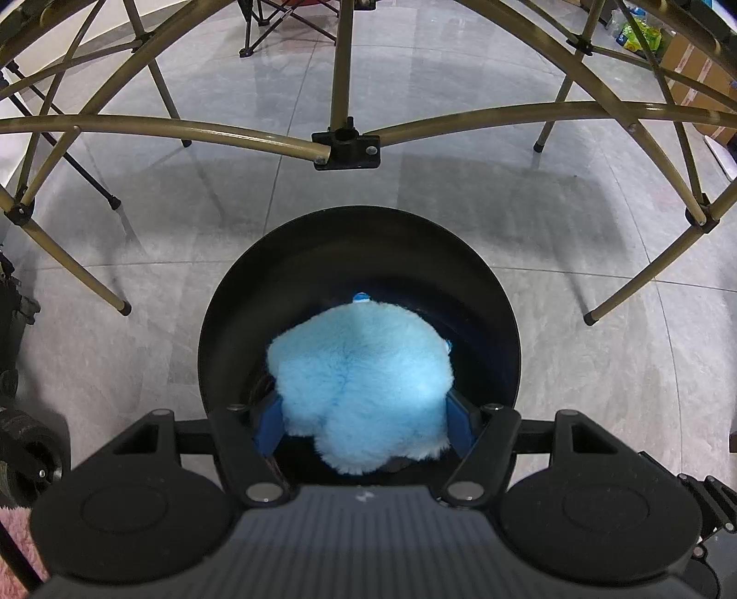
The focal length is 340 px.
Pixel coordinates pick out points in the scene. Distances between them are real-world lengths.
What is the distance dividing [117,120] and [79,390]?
53.4 centimetres

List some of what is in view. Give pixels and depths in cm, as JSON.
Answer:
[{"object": "fluffy light-blue plush toy", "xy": [362, 385], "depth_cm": 12.9}, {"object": "folding table", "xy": [341, 83], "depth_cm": 23.7}, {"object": "round black bin", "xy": [240, 295], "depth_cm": 24.6}]

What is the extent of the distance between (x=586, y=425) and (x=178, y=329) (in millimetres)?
565

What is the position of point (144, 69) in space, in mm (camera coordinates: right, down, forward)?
(-874, -932, 886)

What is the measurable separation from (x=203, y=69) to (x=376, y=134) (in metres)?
1.043

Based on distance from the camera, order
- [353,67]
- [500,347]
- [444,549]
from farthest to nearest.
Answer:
1. [353,67]
2. [500,347]
3. [444,549]

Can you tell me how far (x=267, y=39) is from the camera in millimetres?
897

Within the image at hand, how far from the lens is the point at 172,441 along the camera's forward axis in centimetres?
7.6

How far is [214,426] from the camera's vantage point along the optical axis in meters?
0.087

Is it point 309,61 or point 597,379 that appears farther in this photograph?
point 309,61

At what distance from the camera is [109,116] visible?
0.546ft

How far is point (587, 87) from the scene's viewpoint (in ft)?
0.481

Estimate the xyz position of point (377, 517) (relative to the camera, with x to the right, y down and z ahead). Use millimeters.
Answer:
(2, 38, 54)

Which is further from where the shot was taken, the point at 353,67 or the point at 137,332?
the point at 353,67

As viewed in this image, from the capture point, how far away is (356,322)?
0.149 m

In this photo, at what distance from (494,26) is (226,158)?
1.275 meters

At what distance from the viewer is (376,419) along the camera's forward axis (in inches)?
4.91

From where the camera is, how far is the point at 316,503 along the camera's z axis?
0.187 ft
